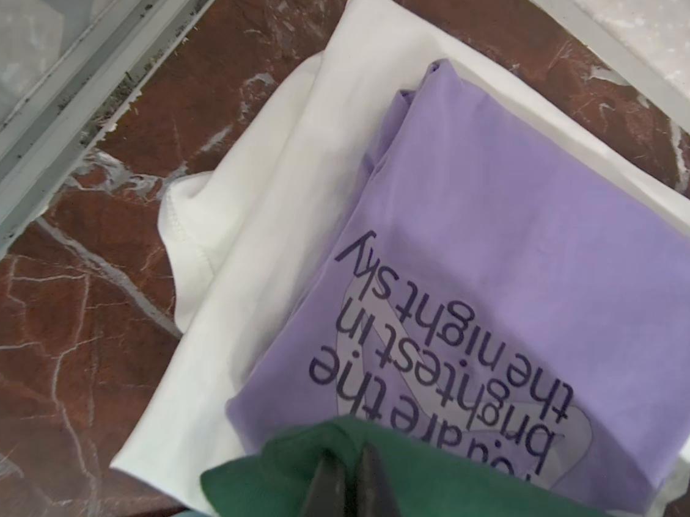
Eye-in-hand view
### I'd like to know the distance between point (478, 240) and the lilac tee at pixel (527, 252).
Roughly 0.025 metres.

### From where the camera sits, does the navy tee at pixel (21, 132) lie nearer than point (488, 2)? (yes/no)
Not found.

